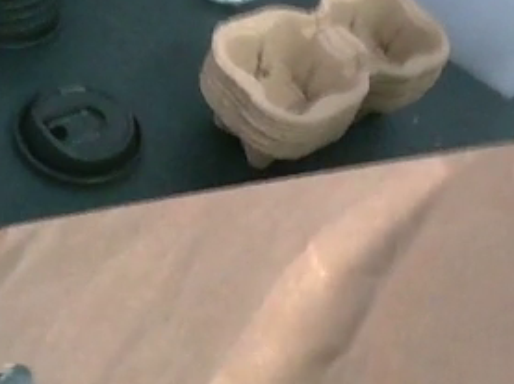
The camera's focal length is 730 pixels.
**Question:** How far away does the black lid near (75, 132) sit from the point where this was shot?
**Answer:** 19.7 in

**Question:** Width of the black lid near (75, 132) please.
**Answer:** 3.3 in

